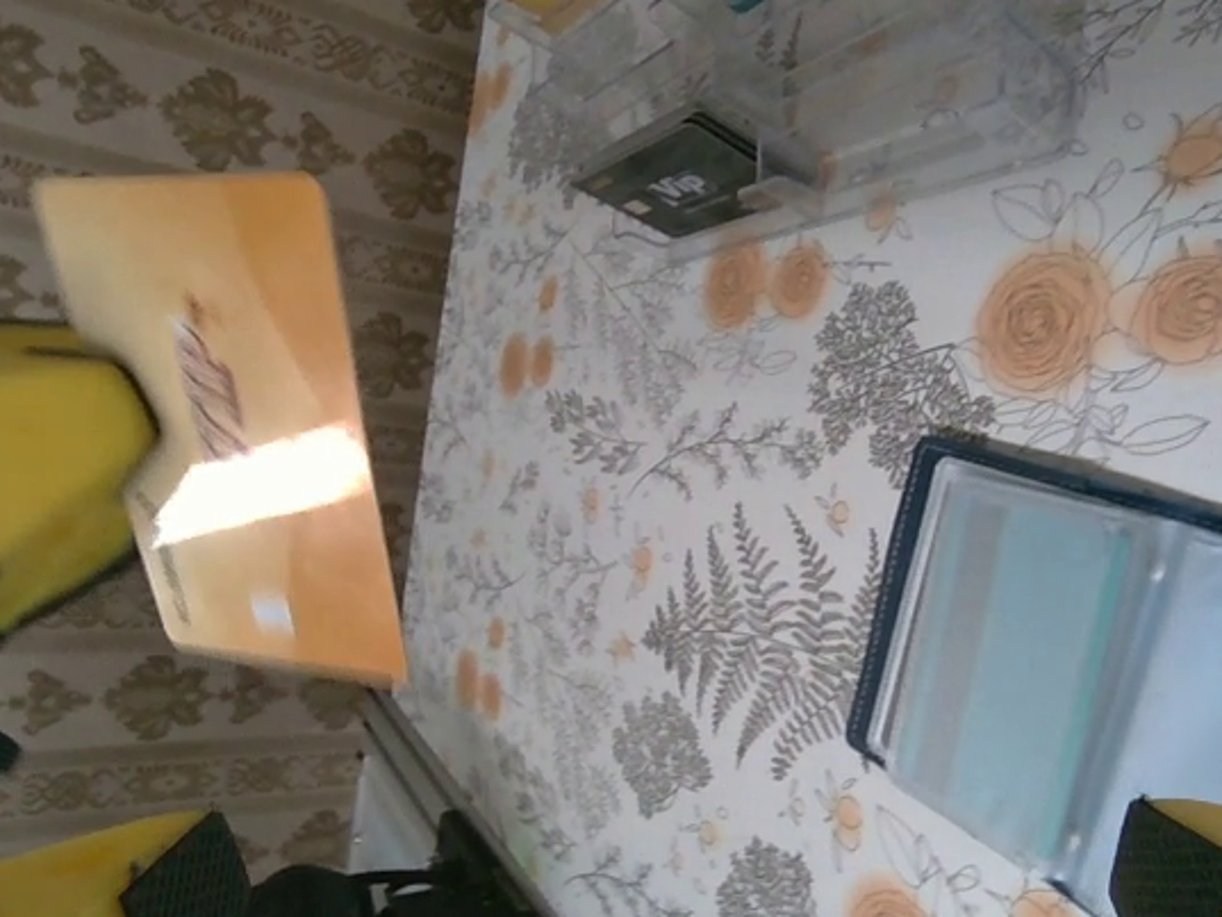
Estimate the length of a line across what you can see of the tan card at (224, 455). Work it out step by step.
Physical span ≈ 8.3 cm
Edge pixels: (176, 178), (260, 657)
Span in the image = √((260 − 176)² + (657 − 178)²) = 486 px
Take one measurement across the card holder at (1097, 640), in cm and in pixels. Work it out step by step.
Physical span ≈ 10.2 cm
Edge pixels: (1085, 903), (1191, 499)
Span in the image = √((1191 − 1085)² + (903 − 499)²) = 418 px
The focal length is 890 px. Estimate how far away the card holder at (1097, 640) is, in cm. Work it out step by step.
Depth = focal length × physical span ÷ span in the image = 890 × 10.2 ÷ 418 = 21.7 cm
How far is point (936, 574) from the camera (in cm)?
25.9
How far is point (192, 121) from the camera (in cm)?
60.6
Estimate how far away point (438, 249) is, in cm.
71.2
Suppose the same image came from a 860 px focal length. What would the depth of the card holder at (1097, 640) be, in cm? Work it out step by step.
Depth = focal length × physical span ÷ span in the image = 860 × 10.2 ÷ 418 = 21.0 cm
